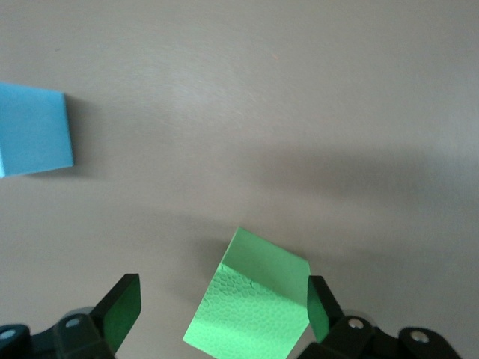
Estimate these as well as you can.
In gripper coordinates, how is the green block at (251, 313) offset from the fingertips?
right by 1.6 centimeters, then down by 1.4 centimeters, then forward by 0.1 centimeters
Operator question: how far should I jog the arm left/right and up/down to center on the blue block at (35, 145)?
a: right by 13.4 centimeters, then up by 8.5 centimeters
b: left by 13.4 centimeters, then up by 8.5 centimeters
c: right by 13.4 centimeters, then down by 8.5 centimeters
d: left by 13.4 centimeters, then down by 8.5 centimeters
b
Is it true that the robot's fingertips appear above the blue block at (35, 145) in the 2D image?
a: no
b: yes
a
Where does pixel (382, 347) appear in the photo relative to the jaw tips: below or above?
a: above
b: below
b
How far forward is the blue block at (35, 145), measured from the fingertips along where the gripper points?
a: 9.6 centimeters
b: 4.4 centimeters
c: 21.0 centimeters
b
